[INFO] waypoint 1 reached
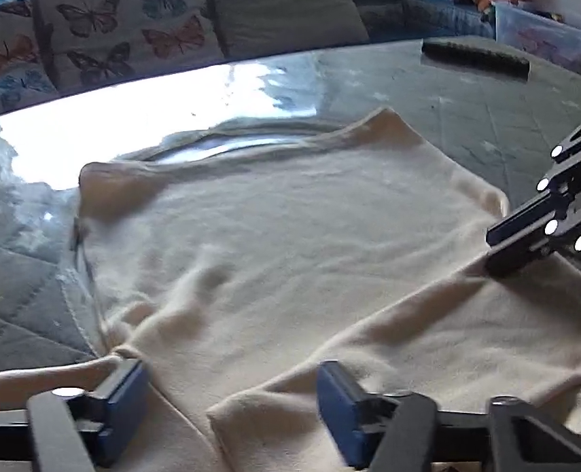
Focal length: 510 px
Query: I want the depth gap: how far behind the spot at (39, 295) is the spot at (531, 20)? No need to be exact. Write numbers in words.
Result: one thousand two hundred forty-one millimetres
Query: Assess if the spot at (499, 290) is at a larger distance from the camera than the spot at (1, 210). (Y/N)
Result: N
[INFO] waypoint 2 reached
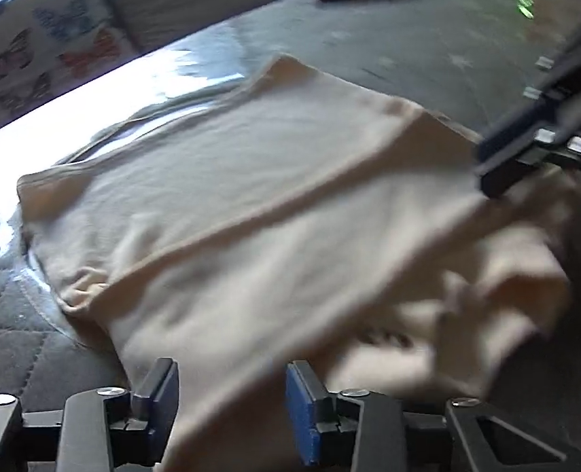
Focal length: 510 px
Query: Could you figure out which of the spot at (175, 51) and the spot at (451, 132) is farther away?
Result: the spot at (175, 51)
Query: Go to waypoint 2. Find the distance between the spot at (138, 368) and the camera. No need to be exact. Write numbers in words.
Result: two hundred two millimetres
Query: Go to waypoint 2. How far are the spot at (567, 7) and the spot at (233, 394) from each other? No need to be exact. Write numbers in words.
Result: six hundred sixty-nine millimetres
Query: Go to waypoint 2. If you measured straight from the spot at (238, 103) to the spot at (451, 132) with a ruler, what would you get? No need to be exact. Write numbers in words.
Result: two hundred fourteen millimetres
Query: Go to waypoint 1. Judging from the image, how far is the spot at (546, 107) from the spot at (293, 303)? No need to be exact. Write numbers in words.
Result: four hundred sixty-one millimetres
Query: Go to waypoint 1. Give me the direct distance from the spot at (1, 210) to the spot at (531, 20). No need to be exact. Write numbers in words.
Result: one thousand seven hundred forty-six millimetres
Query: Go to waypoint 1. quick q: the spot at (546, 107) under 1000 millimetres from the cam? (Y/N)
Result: Y
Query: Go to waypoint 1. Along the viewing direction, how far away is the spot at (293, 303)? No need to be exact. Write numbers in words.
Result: two hundred sixty-eight millimetres
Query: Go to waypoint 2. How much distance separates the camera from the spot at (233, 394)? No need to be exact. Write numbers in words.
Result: one hundred seventy-five millimetres
